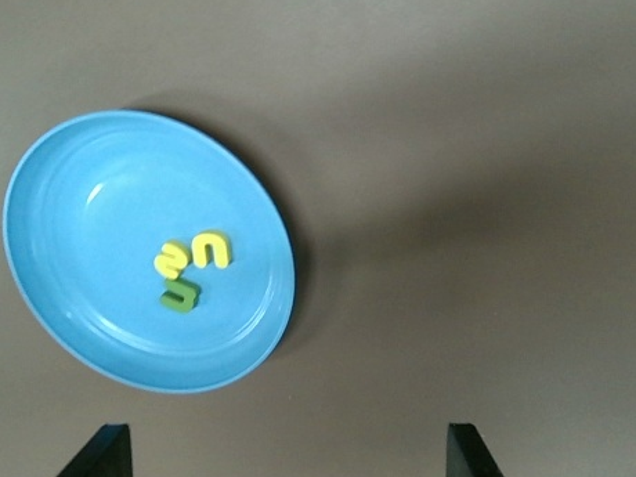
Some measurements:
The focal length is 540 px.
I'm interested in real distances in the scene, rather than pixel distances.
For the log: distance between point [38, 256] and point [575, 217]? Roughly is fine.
14in.
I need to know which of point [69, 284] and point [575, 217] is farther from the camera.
Point [69, 284].
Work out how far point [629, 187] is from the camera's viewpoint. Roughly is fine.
12in.
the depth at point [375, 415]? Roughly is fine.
15in.
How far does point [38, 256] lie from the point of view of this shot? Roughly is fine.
14in.
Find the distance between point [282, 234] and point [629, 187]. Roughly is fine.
8in.
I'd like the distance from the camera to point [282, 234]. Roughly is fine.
13in.
